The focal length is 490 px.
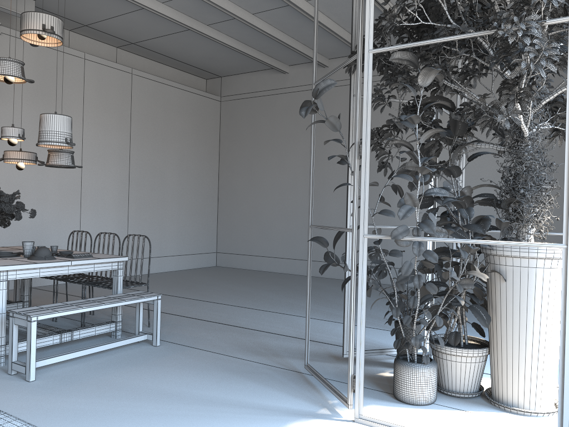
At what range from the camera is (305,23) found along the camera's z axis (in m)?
7.94

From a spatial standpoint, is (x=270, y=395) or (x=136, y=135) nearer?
(x=270, y=395)

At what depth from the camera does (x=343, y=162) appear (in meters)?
3.32

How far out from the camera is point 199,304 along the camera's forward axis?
259 inches

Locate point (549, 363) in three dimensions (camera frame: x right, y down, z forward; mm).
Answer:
(1712, 970, 3180)

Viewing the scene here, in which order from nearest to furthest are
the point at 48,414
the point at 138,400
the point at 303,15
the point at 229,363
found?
the point at 48,414
the point at 138,400
the point at 229,363
the point at 303,15

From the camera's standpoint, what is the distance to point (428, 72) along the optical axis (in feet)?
8.49

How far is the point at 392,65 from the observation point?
3786mm

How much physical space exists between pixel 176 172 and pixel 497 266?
788cm

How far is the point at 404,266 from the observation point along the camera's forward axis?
9.90 ft

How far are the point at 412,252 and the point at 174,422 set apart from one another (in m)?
6.59

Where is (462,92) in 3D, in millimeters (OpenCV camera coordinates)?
(1302, -883, 3601)

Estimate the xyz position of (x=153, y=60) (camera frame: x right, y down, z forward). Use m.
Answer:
(-2.70, -3.15, 10.16)

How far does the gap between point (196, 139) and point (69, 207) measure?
3332mm

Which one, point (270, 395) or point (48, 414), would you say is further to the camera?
point (270, 395)

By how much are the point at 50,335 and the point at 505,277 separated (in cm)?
363

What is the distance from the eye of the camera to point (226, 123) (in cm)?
1117

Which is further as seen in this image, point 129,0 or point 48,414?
point 129,0

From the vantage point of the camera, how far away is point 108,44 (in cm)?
923

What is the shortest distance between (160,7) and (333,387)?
6193 millimetres

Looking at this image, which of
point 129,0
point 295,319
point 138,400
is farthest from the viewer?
point 129,0

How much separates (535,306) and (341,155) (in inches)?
61.8

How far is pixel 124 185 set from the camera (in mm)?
9069
